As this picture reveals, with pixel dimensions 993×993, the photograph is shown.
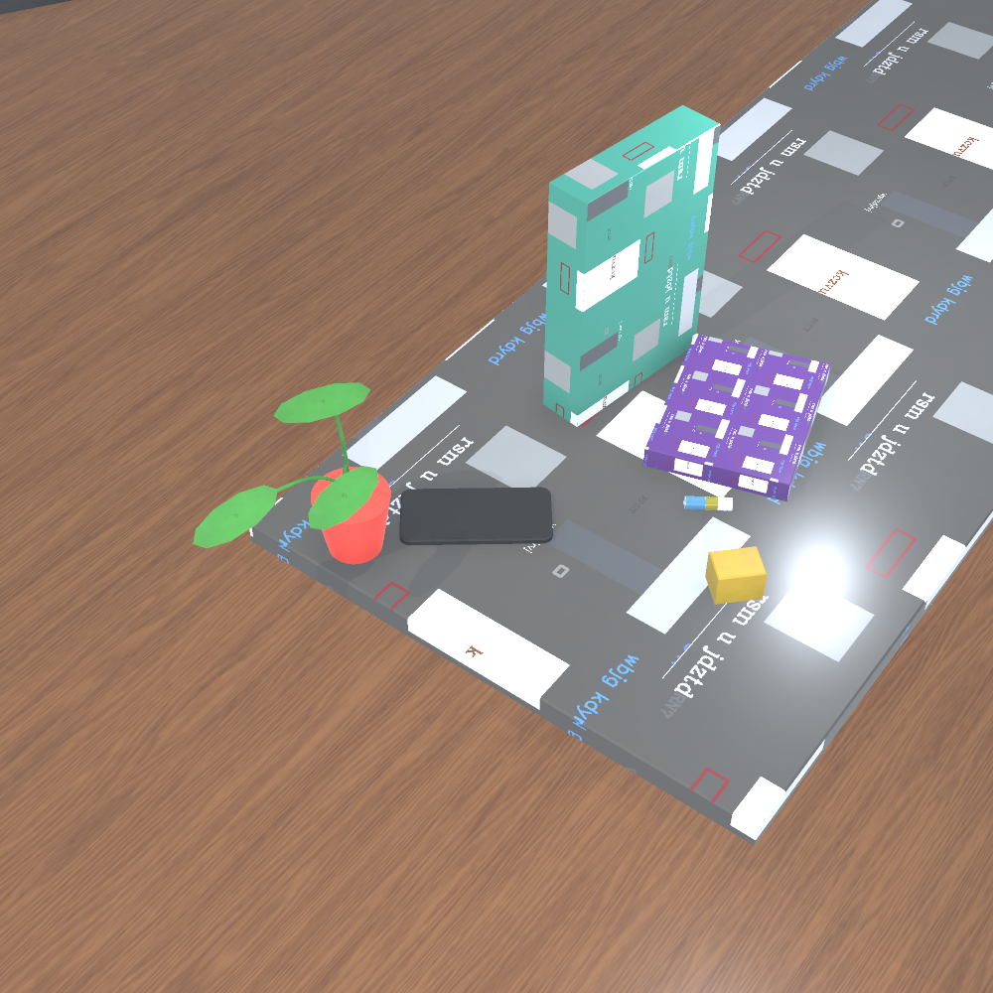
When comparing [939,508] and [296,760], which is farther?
[296,760]

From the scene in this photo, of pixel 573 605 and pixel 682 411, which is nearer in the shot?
pixel 573 605

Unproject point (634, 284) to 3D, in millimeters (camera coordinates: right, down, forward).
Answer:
(147, -226, 1658)

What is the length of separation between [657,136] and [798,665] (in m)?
0.558

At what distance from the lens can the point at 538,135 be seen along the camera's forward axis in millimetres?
3495

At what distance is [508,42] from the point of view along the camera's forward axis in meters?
3.782

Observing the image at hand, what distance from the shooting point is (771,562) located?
1.589 meters

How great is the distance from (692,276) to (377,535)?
47.7 cm

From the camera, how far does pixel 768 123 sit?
216.1 centimetres

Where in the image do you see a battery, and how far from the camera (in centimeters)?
(708,503), 163.1 centimeters

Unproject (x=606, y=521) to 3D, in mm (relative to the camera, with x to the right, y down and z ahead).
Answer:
(115, 27, 1629)

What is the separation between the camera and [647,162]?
1.566 meters

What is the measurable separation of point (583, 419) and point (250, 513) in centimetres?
45.6

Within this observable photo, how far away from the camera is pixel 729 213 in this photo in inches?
79.20

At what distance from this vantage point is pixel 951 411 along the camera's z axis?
174.8cm

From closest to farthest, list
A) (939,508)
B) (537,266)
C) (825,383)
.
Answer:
(939,508) < (825,383) < (537,266)

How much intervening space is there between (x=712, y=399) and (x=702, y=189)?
0.758 ft

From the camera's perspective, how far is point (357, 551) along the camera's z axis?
61.80 inches

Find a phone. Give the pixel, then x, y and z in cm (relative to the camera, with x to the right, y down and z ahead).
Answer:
[476,516], at (-2.1, 2.1, 162.3)
